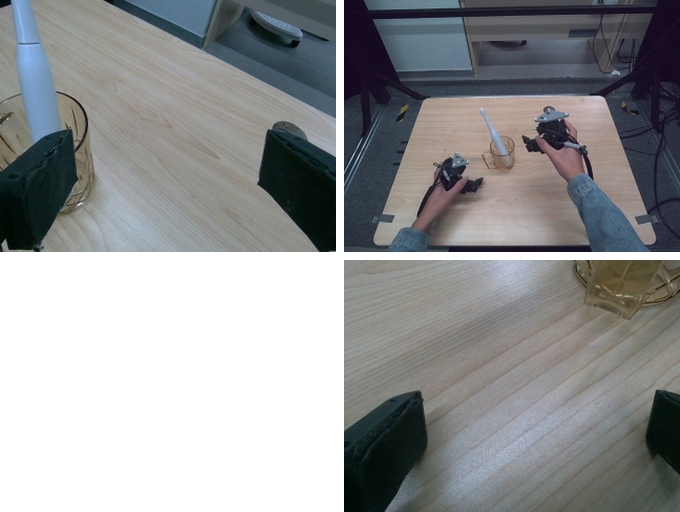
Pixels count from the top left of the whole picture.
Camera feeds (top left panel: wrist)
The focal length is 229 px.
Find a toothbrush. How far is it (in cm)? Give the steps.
Pixel: (35, 79)
Edges: (18, 72), (49, 65)
Size in pixels = √((49 - 18)² + (72 - 65)²) = 32 px
Actual size ≈ 2.2 cm
Depth = focal length · actual size / size in pixels = 229 · 2.2 / 32 = 15.7 cm
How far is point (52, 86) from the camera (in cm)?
17.3
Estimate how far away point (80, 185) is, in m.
0.217
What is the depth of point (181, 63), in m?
0.392
